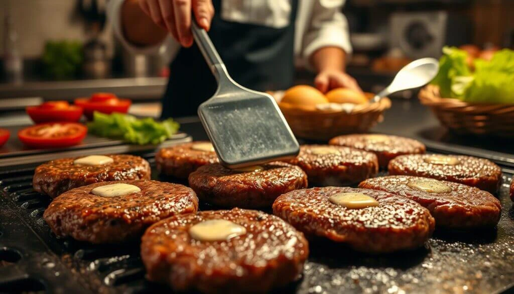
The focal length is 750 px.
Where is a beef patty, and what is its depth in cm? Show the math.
Location: (358, 222)
Edges: (273, 205), (431, 230)
Size in pixels = √((431 − 273)² + (230 − 205)²) = 160 px
Actual size ≈ 13.1 cm
Distance = focal length × actual size ÷ size in pixels = 750 × 13.1 ÷ 160 = 61.4 cm
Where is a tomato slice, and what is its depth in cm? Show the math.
Location: (52, 134)
Edges: (18, 137), (87, 132)
Size in pixels = √((87 − 18)² + (137 − 132)²) = 69 px
Actual size ≈ 7.7 cm
Distance = focal length × actual size ÷ size in pixels = 750 × 7.7 ÷ 69 = 83.7 cm
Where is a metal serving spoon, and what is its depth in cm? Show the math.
Location: (408, 78)
Edges: (346, 111), (437, 62)
Size in pixels = √((437 − 346)² + (111 − 62)²) = 103 px
Actual size ≈ 13.1 cm
Distance = focal length × actual size ÷ size in pixels = 750 × 13.1 ÷ 103 = 95.4 cm
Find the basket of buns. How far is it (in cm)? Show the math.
Location: (328, 111)
Edges: (280, 108), (389, 107)
Size in pixels = √((389 − 280)² + (108 − 107)²) = 109 px
Actual size ≈ 13.3 cm
Distance = focal length × actual size ÷ size in pixels = 750 × 13.3 ÷ 109 = 91.5 cm
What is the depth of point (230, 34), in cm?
110.7
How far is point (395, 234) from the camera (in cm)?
59.3
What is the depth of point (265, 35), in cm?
113.0
